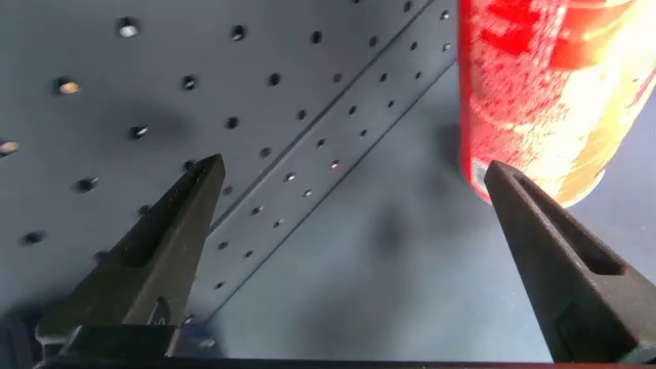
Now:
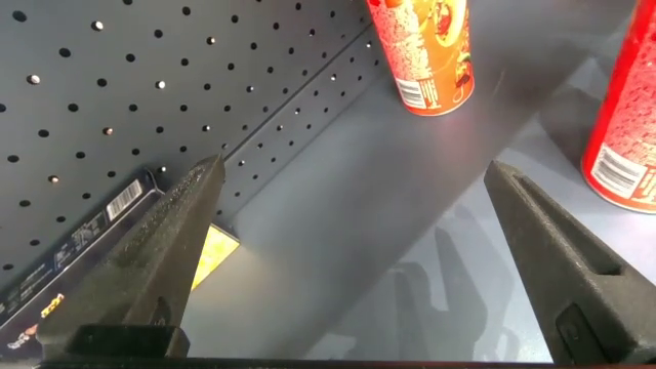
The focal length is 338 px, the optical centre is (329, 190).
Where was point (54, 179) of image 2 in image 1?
out of view
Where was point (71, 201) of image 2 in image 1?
out of view
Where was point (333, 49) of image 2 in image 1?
[388, 32]
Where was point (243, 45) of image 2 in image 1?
[216, 35]
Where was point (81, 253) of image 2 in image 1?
out of view
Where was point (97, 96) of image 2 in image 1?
out of view
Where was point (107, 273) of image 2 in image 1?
on the gripper
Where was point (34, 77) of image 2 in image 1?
out of view
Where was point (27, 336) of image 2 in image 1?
out of view
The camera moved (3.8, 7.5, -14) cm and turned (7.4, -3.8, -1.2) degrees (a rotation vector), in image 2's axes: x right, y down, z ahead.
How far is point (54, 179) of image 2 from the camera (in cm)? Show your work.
Same point in image 1: out of view, so can't triangulate
Depth by eye: about 23.6 cm
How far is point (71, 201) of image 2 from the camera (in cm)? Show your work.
Same point in image 1: out of view, so can't triangulate
Depth by eye: about 24.7 cm
